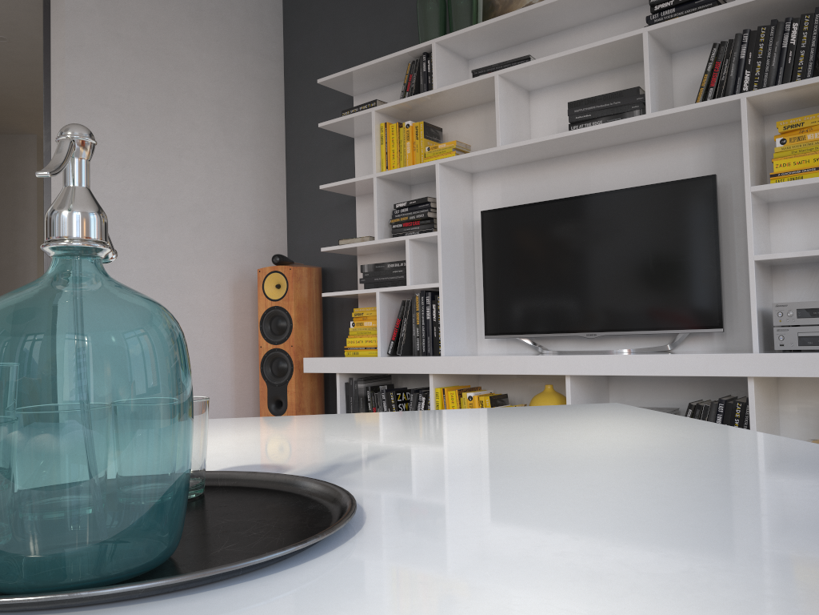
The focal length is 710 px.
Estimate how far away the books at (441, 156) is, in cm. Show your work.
Opposite edges: (423, 160), (464, 152)
Physical size ≈ 21.2 cm
Size in pixels = √((464 - 423)² + (160 - 152)²) = 42 px
Depth = focal length · physical size / size in pixels = 710 · 21.2 / 42 = 358.4 cm
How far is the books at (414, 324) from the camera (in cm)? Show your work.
Opposite edges: (413, 294), (415, 356)
Physical size ≈ 31.9 cm
Size in pixels = √((415 - 413)² + (356 - 294)²) = 62 px
Depth = focal length · physical size / size in pixels = 710 · 31.9 / 62 = 365.3 cm
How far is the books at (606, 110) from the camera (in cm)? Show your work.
Opposite edges: (568, 117), (645, 99)
Physical size ≈ 34.3 cm
Size in pixels = √((645 - 568)² + (117 - 99)²) = 79 px
Depth = focal length · physical size / size in pixels = 710 · 34.3 / 79 = 308.3 cm
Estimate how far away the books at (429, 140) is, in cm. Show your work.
Opposite edges: (422, 121), (422, 162)
Physical size ≈ 21.2 cm
Size in pixels = 162 - 121 = 41 px
Depth = focal length · physical size / size in pixels = 710 · 21.2 / 41 = 367.1 cm
